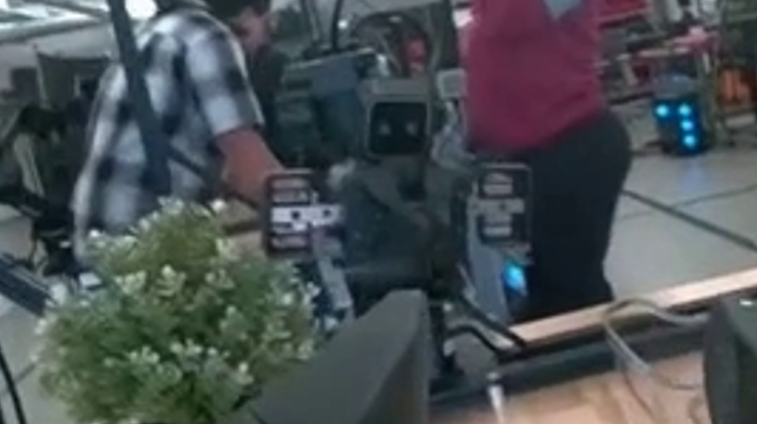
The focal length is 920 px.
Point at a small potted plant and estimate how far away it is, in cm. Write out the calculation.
Location: (163, 345)
Endpoints: (61, 399), (261, 254)
Span in pixels = √((261 − 61)² + (399 − 254)²) = 247 px
Real span ≈ 15.7 cm
Distance from the camera = focal length × real span ÷ span in pixels = 920 × 15.7 ÷ 247 = 58.5 cm
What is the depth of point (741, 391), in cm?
9.5
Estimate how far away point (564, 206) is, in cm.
195.8
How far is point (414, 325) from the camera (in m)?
0.093
